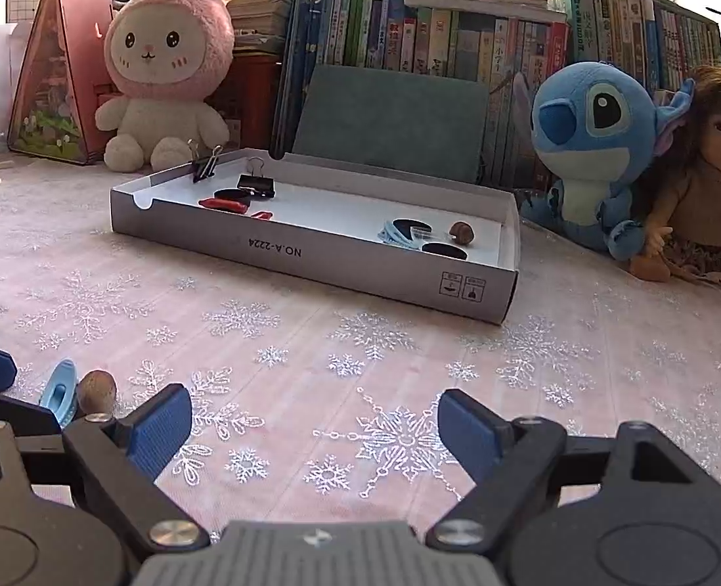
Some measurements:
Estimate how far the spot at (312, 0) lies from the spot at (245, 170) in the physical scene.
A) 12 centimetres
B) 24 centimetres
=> B)
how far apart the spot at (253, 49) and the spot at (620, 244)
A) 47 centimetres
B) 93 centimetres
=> A)
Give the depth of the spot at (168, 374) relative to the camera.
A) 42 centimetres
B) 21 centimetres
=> B)
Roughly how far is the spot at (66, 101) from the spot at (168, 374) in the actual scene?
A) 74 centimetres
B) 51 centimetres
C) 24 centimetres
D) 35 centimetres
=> B)
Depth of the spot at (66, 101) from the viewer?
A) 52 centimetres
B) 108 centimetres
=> A)
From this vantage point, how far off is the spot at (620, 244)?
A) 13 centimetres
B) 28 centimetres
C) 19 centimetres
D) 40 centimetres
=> D)
